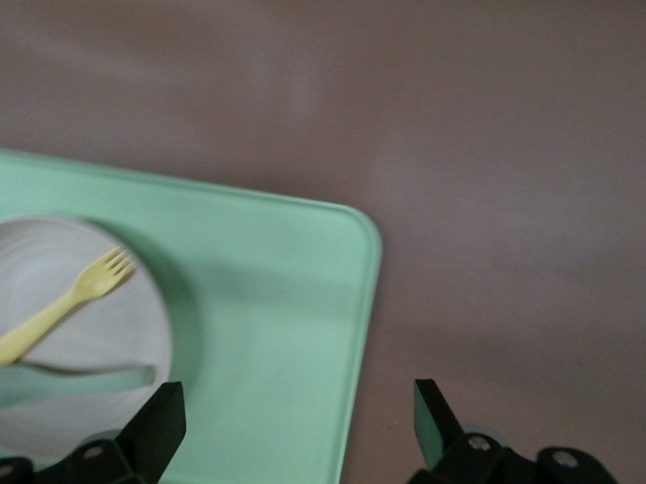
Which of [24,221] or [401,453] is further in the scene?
[401,453]

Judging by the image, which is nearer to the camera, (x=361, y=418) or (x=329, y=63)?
(x=329, y=63)

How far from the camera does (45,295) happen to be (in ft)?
1.05

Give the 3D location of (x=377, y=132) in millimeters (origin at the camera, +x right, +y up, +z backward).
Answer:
(40, 86, -303)

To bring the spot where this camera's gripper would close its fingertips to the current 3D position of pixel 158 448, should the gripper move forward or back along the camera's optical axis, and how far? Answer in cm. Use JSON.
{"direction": "back", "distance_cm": 3.9}

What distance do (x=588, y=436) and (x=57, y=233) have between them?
1.512 ft

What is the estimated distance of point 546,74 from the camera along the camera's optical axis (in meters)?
0.29

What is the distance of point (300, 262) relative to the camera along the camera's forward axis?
313 mm

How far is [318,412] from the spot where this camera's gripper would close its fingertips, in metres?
0.18

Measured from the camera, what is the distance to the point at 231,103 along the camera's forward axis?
0.30 metres

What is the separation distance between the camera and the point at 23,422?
0.32 metres

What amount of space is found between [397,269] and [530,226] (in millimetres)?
110

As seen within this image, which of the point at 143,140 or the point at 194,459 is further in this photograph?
the point at 194,459

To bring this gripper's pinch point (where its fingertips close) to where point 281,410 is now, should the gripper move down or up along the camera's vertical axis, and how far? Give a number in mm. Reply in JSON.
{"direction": "down", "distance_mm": 80}

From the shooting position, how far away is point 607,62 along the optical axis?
29.2 cm

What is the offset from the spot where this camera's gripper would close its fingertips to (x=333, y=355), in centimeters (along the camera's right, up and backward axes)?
(1.7, -3.2, -15.5)

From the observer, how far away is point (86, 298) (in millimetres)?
311

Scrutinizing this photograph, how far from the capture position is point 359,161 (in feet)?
1.00

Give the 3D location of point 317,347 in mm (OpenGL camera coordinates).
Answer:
(-7, -85, -318)

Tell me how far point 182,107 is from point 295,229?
131 millimetres

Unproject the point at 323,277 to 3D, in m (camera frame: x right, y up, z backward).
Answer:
(-0.002, -0.027, -0.313)

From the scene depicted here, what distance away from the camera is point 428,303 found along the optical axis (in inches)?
12.37

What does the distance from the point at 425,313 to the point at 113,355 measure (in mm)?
259

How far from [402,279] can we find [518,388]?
0.13m

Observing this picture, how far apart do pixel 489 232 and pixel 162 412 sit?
0.26m
